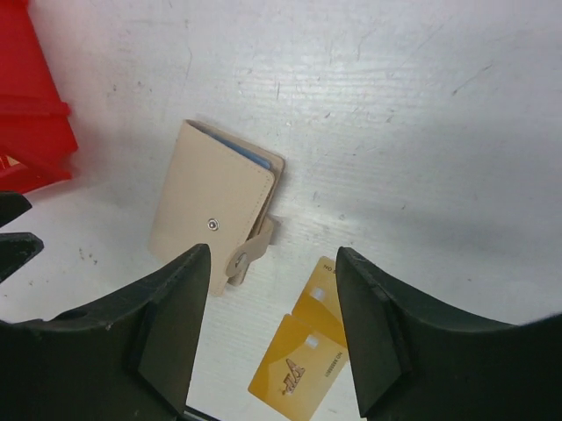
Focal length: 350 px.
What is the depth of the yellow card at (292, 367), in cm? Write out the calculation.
Real span: about 5.4 cm
Endpoints: (266, 351), (328, 390)
Span in the image = sqrt((328 - 266)^2 + (390 - 351)^2) = 73 px
Distance = focal length * real span / span in the image = 350 * 5.4 / 73 = 25.9 cm
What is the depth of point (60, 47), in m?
0.272
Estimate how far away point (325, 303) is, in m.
0.240
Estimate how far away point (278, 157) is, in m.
0.228
